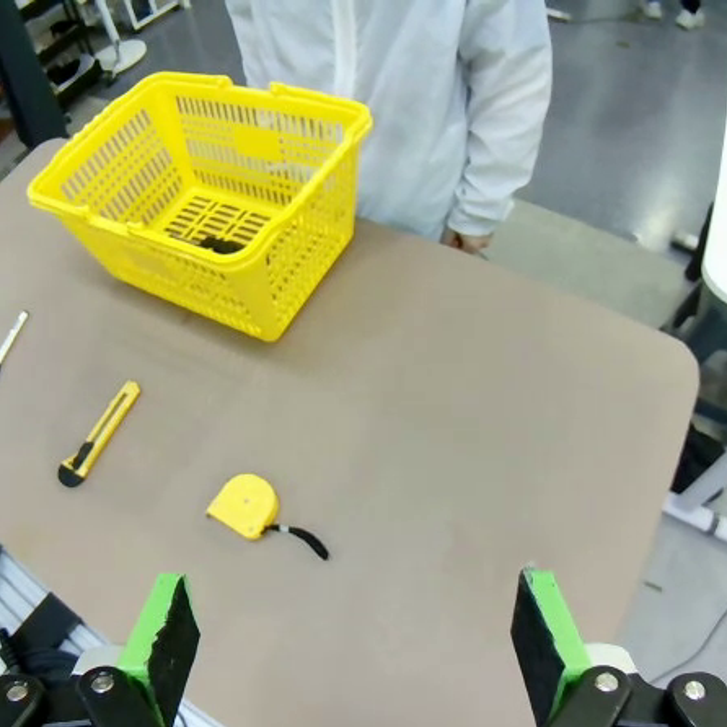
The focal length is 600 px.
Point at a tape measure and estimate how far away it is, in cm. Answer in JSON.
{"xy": [245, 504], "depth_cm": 56.9}
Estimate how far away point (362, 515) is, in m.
0.573
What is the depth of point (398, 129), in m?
0.746
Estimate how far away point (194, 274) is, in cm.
57.5
